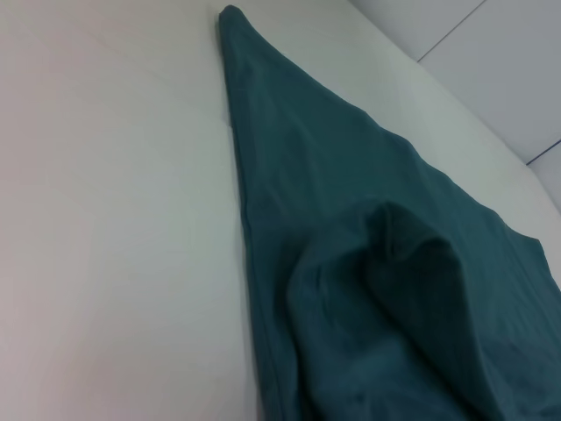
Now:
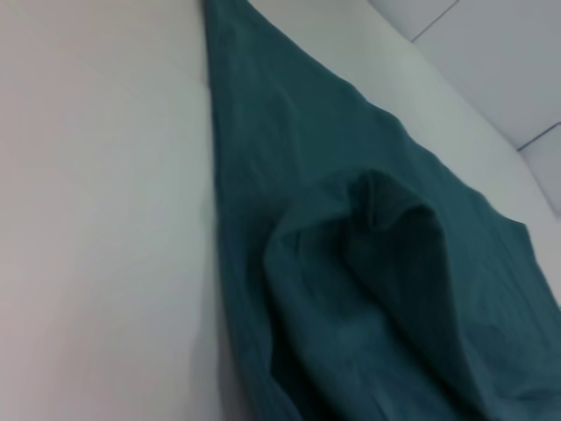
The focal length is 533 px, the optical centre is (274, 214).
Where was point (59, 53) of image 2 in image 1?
[95, 104]
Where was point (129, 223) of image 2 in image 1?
[167, 263]
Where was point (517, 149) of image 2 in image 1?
[526, 163]
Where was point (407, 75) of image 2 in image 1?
[415, 97]
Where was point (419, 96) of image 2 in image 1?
[428, 117]
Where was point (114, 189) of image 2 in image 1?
[152, 232]
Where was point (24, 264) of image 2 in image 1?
[79, 309]
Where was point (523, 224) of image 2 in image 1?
[537, 240]
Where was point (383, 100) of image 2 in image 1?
[394, 123]
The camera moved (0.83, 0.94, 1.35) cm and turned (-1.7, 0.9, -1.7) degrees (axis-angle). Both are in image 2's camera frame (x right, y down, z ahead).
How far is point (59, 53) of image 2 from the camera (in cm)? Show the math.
Same point in image 1: (95, 104)
Lens distortion: small
With the camera's turn undone = (95, 104) rotated by (1.7, -0.9, 1.7) degrees = (88, 81)
Shift in x = 88 - 59 = 29 px
Pixels from centre = 88 - 274 = -186 px
Depth = (focal length × move right - pixels from centre × move ahead) / shift = (533 × 0.83 - (-186) × 1.35) / 29 = (442.39 - (-251.1)) / 29 = 693.49 / 29 = 23.9 cm
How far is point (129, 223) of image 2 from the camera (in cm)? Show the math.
Same point in image 1: (167, 263)
Lens distortion: small
With the camera's turn undone = (167, 263) rotated by (1.7, -0.9, 1.7) degrees = (157, 244)
Shift in x = 157 - 129 = 28 px
Pixels from centre = 157 - 274 = -117 px
Depth = (focal length × move right - pixels from centre × move ahead) / shift = (533 × 0.83 - (-117) × 1.35) / 28 = (442.39 - (-157.95)) / 28 = 600.34 / 28 = 21.4 cm
